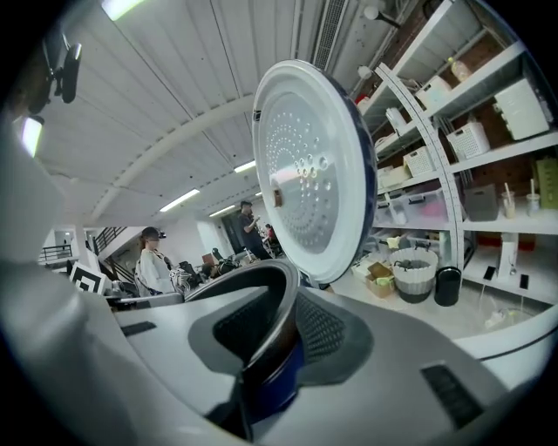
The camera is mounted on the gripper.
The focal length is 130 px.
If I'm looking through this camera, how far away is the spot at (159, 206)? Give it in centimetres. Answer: Around 302.8cm.
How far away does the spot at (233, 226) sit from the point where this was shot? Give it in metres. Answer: Around 5.209m.
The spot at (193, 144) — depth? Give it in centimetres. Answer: Around 180.2cm.
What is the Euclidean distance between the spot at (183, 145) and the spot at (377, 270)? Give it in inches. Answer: Around 131.7in.
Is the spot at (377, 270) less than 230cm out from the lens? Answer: Yes.
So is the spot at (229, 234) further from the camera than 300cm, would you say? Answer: Yes.
